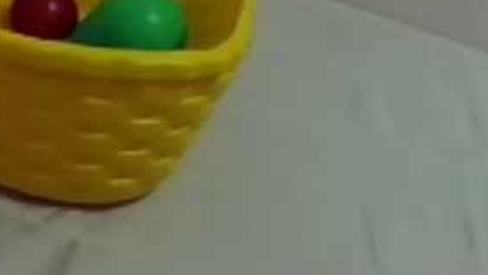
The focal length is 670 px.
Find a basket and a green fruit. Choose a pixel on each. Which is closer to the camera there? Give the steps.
Basket: pixel (71, 118), depth ≈ 31.4 cm
Green fruit: pixel (137, 21), depth ≈ 42.1 cm
Comparison: 31.4 < 42.1
Closer: basket
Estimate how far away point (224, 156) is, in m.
0.43
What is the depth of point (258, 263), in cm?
36.7
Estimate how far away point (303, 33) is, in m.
0.59
